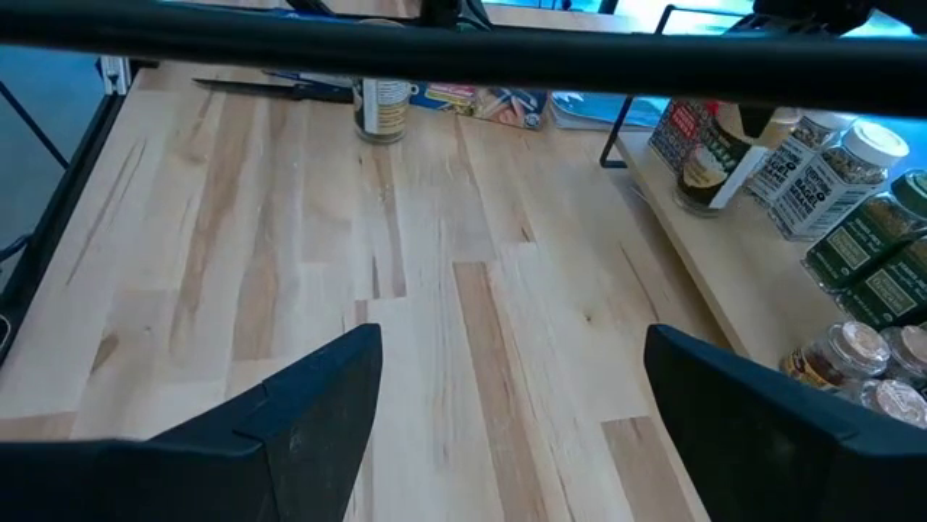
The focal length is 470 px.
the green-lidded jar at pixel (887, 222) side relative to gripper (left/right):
right
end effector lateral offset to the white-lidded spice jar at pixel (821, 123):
right: 29.8 centimeters
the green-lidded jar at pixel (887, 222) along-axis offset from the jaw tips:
25.7 centimeters
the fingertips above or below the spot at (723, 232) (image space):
below
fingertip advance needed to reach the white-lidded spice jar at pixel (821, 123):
33.3 centimeters
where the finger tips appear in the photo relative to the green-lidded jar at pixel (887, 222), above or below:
below
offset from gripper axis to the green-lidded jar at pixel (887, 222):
right: 31.4 centimeters, then down: 4.1 centimeters
